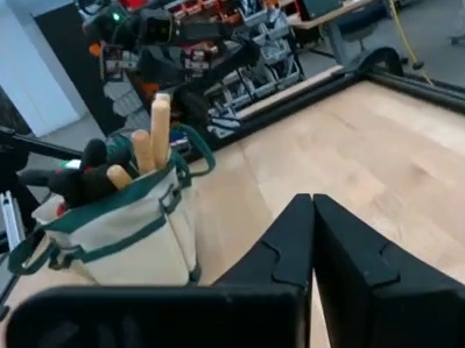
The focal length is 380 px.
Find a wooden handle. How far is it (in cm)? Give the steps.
Pixel: (139, 137)
Opposite edges: (140, 130), (146, 173)
Apparent span = √((146 − 140)² + (173 − 130)²) = 43 px
Actual span ≈ 4.6 cm
Depth = focal length × actual span / apparent span = 380 × 4.6 / 43 = 40.7 cm
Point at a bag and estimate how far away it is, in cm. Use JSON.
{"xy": [124, 235], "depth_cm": 36.8}
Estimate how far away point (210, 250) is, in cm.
48.2
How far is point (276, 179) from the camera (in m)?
0.58
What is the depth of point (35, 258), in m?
0.41
